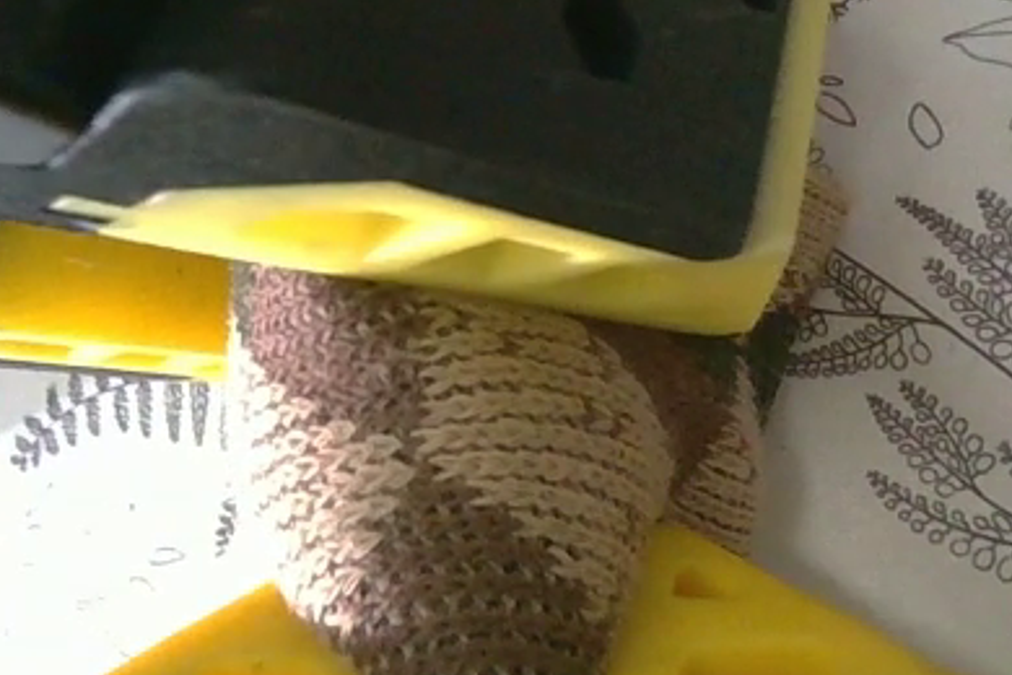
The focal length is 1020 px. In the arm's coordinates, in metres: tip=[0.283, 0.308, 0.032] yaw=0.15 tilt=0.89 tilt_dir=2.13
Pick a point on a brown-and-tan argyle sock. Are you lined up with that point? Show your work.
Brown-and-tan argyle sock: pixel (457, 455)
Spot straight below the gripper: (597, 602)
Error right in the image ≈ 0.009 m (measured parallel to the ground, though from here the point appears left of the landing spot)
Error up in the image ≈ 0.010 m
Image right, in the arm's axes = (cos(yaw), sin(yaw)) = (cos(0.15), sin(0.15)) = (0.989, 0.149)
Image up, in the arm's axes = (-sin(yaw), cos(yaw)) = (-0.149, 0.989)
Move = error right * image right + error up * image up = 0.009 * (0.989, 0.149) + 0.010 * (-0.149, 0.989) = (0.007, 0.011) m
New position = tip + move = (0.283, 0.308) + (0.007, 0.011) = (0.290, 0.319) m
Length of the move = sqrt(0.007^2 + 0.011^2) = 0.013 m
Lined up (within 0.02 m)? 0.013 < 0.02, so yes
